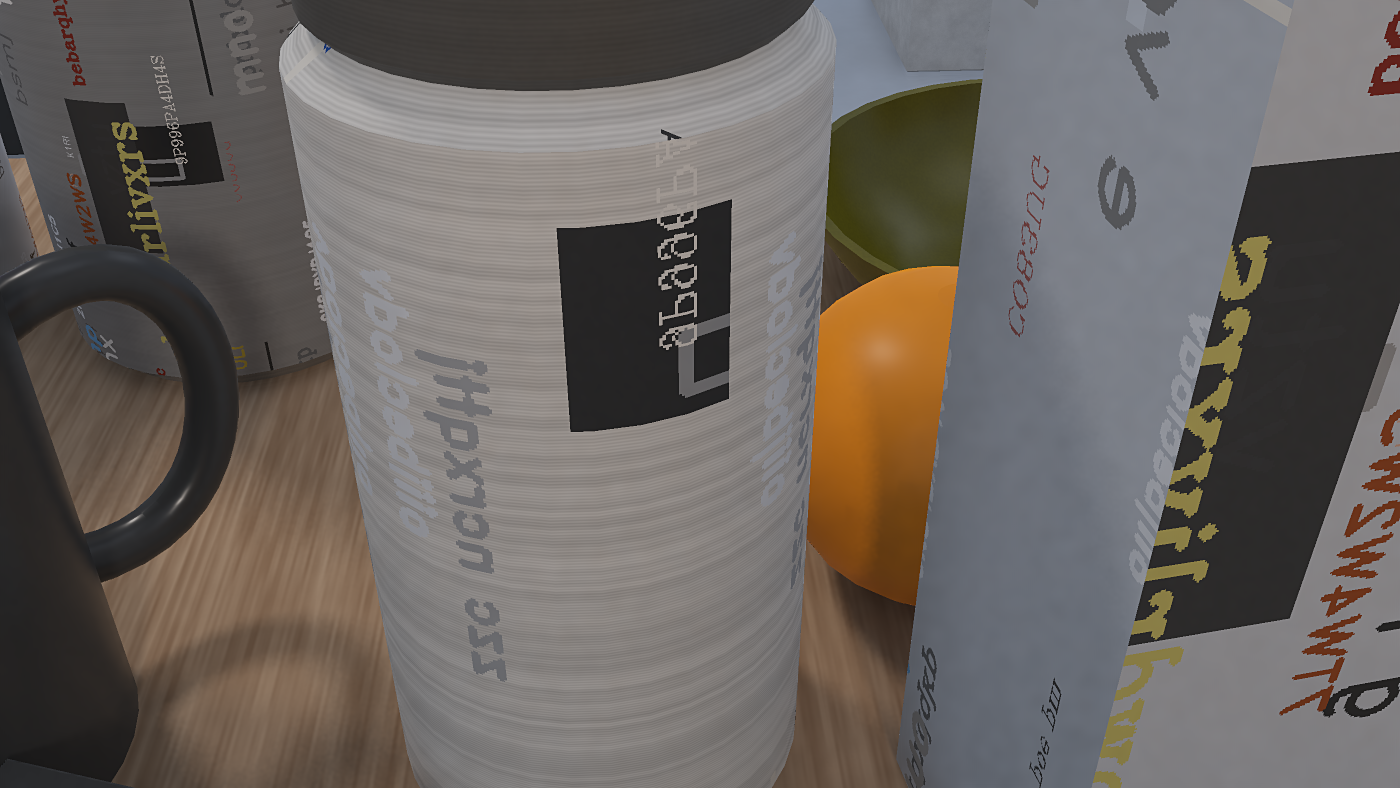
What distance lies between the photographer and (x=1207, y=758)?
0.541 feet

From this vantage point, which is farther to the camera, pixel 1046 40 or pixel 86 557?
pixel 86 557

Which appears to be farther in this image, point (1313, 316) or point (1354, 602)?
point (1354, 602)

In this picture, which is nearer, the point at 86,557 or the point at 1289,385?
the point at 1289,385

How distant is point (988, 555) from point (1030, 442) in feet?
0.081

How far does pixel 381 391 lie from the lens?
173mm

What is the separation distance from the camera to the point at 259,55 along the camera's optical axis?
29.5 cm

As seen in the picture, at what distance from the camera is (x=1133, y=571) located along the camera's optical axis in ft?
0.478

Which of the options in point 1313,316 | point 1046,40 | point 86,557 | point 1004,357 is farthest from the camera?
point 86,557

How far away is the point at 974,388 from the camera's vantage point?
0.603 ft

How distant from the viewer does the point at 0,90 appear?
2.533 meters

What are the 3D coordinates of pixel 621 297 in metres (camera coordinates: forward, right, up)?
(0.156, -0.009, 0.011)

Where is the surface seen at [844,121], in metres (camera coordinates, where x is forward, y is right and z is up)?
(0.388, 0.042, 0.079)

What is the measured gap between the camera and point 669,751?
0.204 meters

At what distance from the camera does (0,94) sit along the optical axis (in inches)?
99.90

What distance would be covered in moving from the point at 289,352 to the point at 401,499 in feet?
0.546

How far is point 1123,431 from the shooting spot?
144 mm

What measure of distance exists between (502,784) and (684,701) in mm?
33

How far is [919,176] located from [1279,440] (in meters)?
0.278

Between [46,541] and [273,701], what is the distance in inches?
2.29

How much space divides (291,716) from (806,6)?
0.166 m

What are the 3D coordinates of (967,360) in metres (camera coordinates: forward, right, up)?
(0.185, 0.037, 0.005)

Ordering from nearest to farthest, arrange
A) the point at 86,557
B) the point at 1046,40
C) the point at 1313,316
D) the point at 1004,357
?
the point at 1313,316 < the point at 1046,40 < the point at 1004,357 < the point at 86,557
